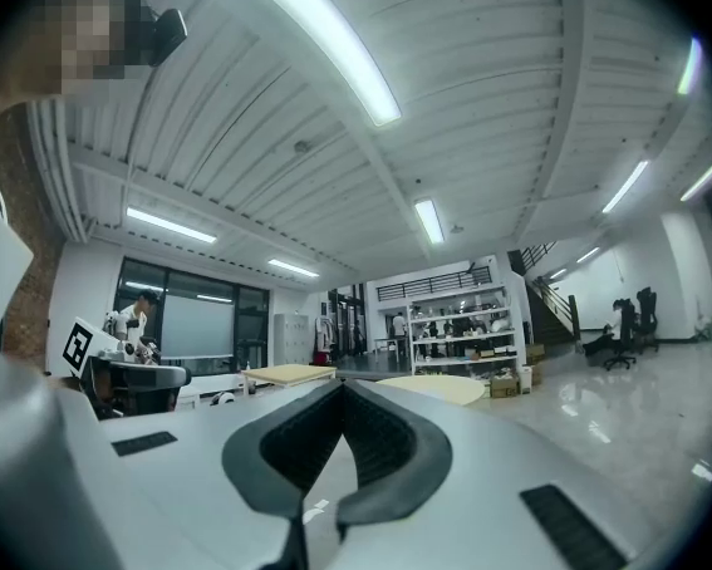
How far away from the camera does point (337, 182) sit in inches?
79.90

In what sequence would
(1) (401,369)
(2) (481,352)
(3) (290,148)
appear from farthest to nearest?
1. (1) (401,369)
2. (2) (481,352)
3. (3) (290,148)

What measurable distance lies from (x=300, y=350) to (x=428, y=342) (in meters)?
3.272

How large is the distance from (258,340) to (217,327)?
117.4cm

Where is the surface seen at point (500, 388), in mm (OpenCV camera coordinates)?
(2321, 1626, 2417)

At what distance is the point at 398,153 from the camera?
5.527 ft

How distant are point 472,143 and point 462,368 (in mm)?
3782

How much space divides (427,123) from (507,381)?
3563 mm

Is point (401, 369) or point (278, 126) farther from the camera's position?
point (401, 369)

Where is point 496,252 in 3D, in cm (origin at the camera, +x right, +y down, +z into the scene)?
(297.1, -67.9, 352.4)

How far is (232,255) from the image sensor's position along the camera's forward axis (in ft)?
11.559

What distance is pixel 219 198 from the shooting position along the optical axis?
6.386 ft

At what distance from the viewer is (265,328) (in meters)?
4.826

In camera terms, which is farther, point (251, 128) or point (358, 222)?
point (358, 222)

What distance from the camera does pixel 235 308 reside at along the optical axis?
4.162 metres

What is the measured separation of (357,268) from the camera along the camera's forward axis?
4853 millimetres

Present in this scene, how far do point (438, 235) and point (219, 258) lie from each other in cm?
425.3

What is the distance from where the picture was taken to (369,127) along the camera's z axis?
4.572 ft

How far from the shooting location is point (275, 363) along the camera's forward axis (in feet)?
14.485

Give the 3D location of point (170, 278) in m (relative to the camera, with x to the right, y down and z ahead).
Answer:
(-3.846, -0.164, 2.941)

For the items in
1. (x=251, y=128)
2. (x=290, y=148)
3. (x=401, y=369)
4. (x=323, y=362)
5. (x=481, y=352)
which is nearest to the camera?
(x=251, y=128)

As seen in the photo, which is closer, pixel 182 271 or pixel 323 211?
pixel 323 211

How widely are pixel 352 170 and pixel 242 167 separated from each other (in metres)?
1.155
